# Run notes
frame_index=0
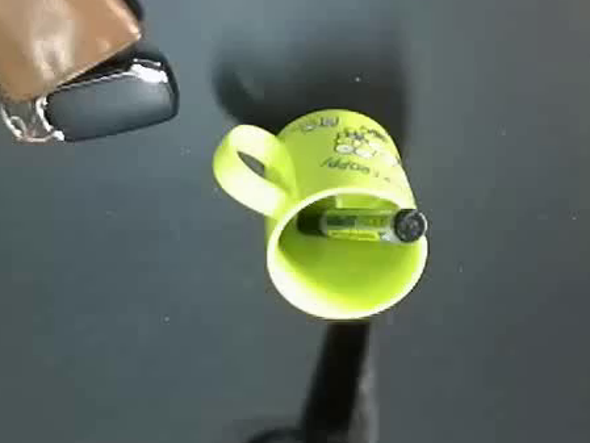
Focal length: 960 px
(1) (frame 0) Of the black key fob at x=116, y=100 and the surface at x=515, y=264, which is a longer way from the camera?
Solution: The surface at x=515, y=264
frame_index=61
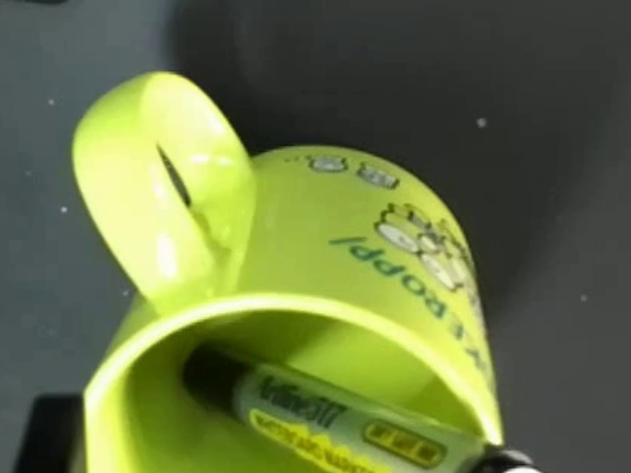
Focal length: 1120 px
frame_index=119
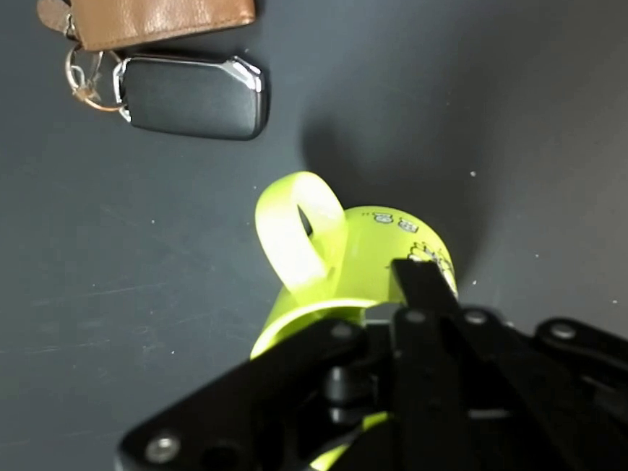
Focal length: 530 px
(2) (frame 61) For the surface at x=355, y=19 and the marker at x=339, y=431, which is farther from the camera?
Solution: The surface at x=355, y=19
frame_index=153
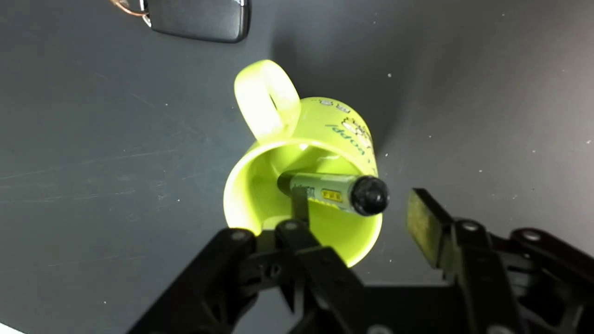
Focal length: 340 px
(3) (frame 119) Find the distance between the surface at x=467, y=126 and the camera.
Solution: 9.7 inches
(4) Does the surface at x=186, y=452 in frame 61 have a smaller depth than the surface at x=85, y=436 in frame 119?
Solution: Yes
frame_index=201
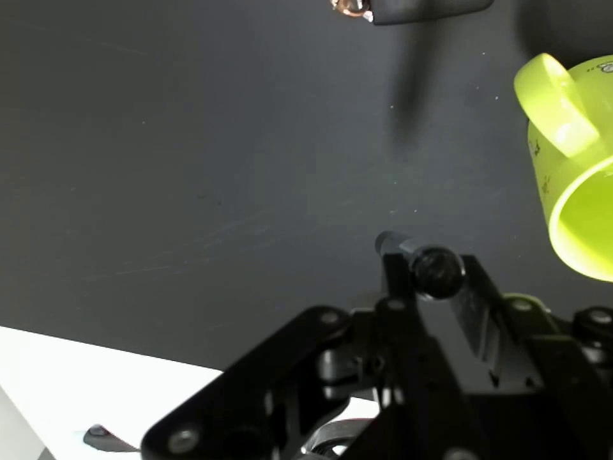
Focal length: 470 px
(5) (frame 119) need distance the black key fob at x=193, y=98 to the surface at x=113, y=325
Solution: 6.4 inches
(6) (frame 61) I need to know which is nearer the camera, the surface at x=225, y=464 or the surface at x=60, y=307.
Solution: The surface at x=225, y=464
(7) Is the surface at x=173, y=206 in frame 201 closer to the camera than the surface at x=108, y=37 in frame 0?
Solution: Yes
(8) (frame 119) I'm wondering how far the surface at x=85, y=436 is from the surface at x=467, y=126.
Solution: 13.1 inches
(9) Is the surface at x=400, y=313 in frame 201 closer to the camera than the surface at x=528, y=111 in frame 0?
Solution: Yes
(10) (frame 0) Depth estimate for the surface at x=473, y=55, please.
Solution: 22.5 inches
